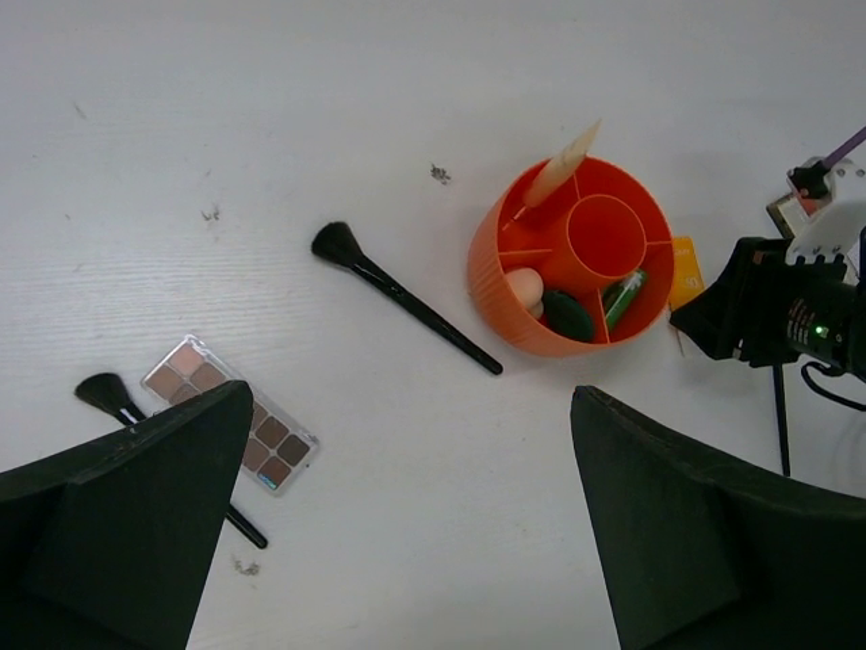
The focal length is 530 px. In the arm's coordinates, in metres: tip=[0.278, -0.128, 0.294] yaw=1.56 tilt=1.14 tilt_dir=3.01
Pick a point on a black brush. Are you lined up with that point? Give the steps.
Black brush: at (406, 298)
Spot straight below the gripper: (329, 437)
Error right in the image ≈ 0.056 m
Error up in the image ≈ 0.111 m
Image right, in the arm's axes = (cos(yaw), sin(yaw)) = (cos(1.56), sin(1.56)) = (0.011, 1.000)
Image up, in the arm's axes = (-sin(yaw), cos(yaw)) = (-1.000, 0.011)
Move = error right × image right + error up × image up = 0.056 × (0.011, 1.000) + 0.111 × (-1.000, 0.011) = (-0.110, 0.057) m
Goal = tip + move = (0.278, -0.128) + (-0.110, 0.057) = (0.168, -0.071) m
Distance to move = √((-0.110)² + 0.057²) = 0.124 m
Lined up (within 0.02 m)? 0.124 ≥ 0.02, so no
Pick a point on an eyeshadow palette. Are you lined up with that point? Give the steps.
Eyeshadow palette: at (272, 432)
Spot straight below the gripper: (329, 437)
Error right in the image ≈ -0.042 m
Error up in the image ≈ 0.002 m
Image right, in the arm's axes = (cos(yaw), sin(yaw)) = (cos(1.56), sin(1.56)) = (0.011, 1.000)
Image up, in the arm's axes = (-sin(yaw), cos(yaw)) = (-1.000, 0.011)
Move = error right × image right + error up × image up = -0.042 × (0.011, 1.000) + 0.002 × (-1.000, 0.011) = (-0.002, -0.042) m
Goal = tip + move = (0.278, -0.128) + (-0.002, -0.042) = (0.276, -0.170) m
Distance to move = √((-0.002)² + (-0.042)²) = 0.042 m
Lined up (within 0.02 m)? 0.042 ≥ 0.02, so no
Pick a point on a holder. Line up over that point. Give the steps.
Holder: at (494, 271)
Spot straight below the gripper: (329, 437)
Error right in the image ≈ 0.104 m
Error up in the image ≈ 0.112 m
Image right, in the arm's axes = (cos(yaw), sin(yaw)) = (cos(1.56), sin(1.56)) = (0.011, 1.000)
Image up, in the arm's axes = (-sin(yaw), cos(yaw)) = (-1.000, 0.011)
Move = error right × image right + error up × image up = 0.104 × (0.011, 1.000) + 0.112 × (-1.000, 0.011) = (-0.111, 0.105) m
Goal = tip + move = (0.278, -0.128) + (-0.111, 0.105) = (0.167, -0.023) m
Distance to move = √((-0.111)² + 0.105²) = 0.153 m
Lined up before the move (within 0.02 m)? 0.153 ≥ 0.02, so no
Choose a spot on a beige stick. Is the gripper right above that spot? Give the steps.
Beige stick: at (562, 165)
Spot straight below the gripper: (329, 437)
Error right in the image ≈ 0.140 m
Error up in the image ≈ 0.181 m
Image right, in the arm's axes = (cos(yaw), sin(yaw)) = (cos(1.56), sin(1.56)) = (0.011, 1.000)
Image up, in the arm's axes = (-sin(yaw), cos(yaw)) = (-1.000, 0.011)
Move = error right × image right + error up × image up = 0.140 × (0.011, 1.000) + 0.181 × (-1.000, 0.011) = (-0.179, 0.142) m
Goal = tip + move = (0.278, -0.128) + (-0.179, 0.142) = (0.099, 0.014) m
Distance to move = √((-0.179)² + 0.142²) = 0.228 m
Lined up (within 0.02 m)? 0.228 ≥ 0.02, so no
